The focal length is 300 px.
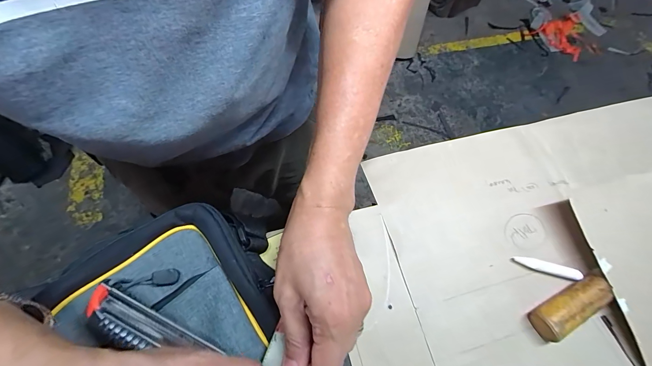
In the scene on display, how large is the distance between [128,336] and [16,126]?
1669 mm

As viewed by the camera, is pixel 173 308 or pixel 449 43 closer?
pixel 173 308

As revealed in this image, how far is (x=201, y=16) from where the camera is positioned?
20.6cm

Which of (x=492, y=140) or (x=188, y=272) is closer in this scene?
(x=188, y=272)

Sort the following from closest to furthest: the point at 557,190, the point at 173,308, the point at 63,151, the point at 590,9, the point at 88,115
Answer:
the point at 88,115
the point at 173,308
the point at 557,190
the point at 63,151
the point at 590,9

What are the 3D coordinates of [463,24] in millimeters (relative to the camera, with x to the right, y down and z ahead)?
(850, -981, 1853)

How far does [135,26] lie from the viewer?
0.649ft

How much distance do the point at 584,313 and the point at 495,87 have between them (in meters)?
1.623

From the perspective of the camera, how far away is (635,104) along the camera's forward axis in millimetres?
423

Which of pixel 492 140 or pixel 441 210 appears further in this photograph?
pixel 492 140

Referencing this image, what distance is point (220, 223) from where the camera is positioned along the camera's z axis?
27.3 cm

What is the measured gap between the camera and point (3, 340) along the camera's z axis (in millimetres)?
156

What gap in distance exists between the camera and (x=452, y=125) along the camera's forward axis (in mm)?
1532

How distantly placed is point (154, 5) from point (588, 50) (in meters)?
2.483

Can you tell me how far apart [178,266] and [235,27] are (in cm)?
20.7

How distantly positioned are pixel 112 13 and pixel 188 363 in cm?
22.5

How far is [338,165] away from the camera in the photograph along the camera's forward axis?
0.238 meters

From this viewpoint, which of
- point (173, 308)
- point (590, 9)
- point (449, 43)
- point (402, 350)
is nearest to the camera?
point (173, 308)

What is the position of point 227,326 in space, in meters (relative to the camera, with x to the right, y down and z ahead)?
(-0.082, 0.119, 0.248)

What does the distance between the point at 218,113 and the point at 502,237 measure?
32.4cm

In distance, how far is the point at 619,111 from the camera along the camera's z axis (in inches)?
16.41

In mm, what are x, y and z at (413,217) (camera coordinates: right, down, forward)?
(99, 39, 335)

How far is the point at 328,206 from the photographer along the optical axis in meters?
0.236
